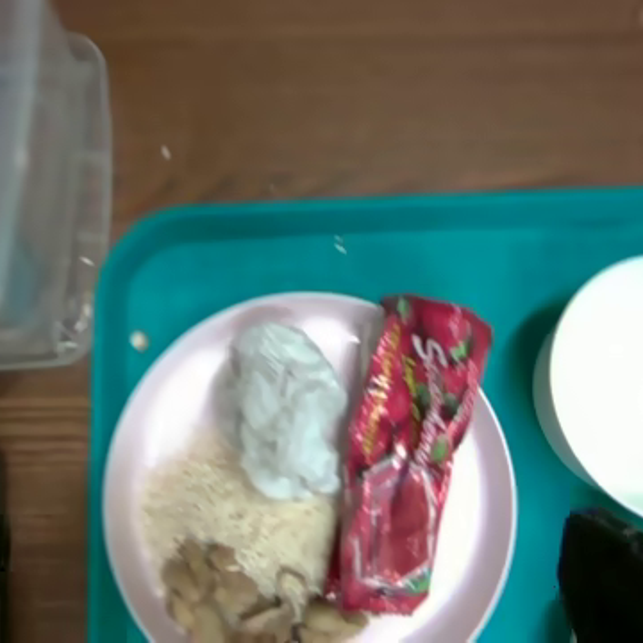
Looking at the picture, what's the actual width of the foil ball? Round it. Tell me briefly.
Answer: Roughly 5 centimeters.
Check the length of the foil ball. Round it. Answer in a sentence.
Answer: I'd guess 8 centimeters.
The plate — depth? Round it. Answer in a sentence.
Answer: It's about 28 centimeters away.
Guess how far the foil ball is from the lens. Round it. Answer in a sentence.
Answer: It's 26 centimeters away.
